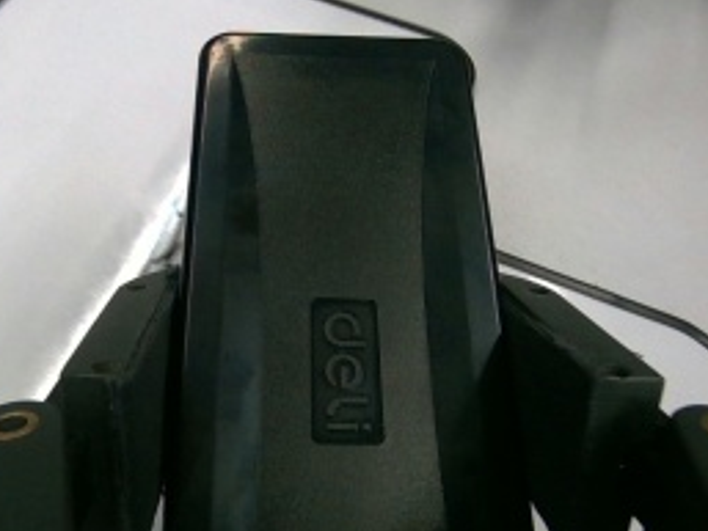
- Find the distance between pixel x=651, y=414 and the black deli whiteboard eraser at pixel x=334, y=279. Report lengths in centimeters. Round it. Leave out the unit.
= 4
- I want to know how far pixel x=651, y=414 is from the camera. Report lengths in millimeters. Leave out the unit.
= 67
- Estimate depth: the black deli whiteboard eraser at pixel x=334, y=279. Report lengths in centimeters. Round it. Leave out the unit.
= 8
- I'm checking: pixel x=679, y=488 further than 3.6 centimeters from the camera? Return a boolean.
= True
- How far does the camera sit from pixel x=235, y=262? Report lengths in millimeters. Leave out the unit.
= 79
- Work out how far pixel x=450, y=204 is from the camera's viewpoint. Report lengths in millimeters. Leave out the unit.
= 88
